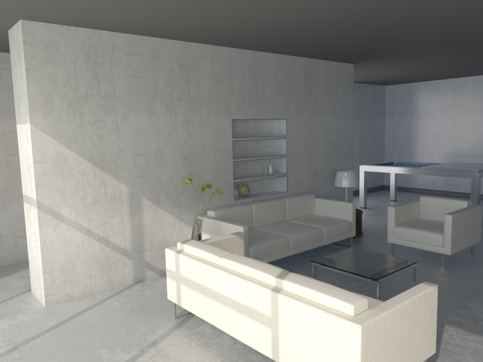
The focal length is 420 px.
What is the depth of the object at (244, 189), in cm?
532.4
